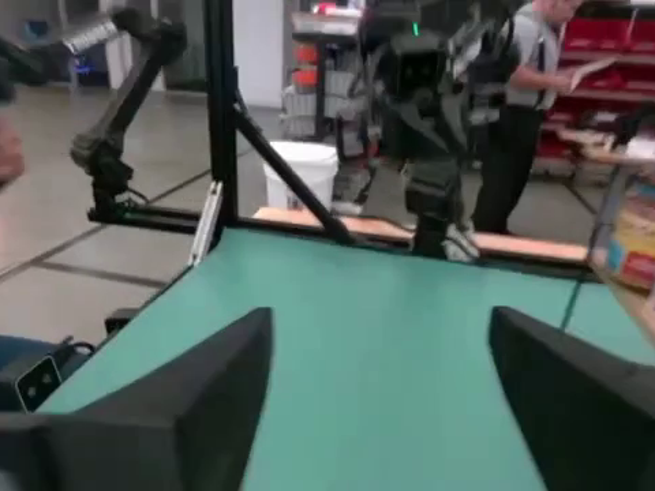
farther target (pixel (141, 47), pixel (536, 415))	pixel (141, 47)
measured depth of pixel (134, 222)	84 cm
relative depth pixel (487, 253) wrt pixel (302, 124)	-193 cm
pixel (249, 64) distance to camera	474 cm
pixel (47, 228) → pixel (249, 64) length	284 cm
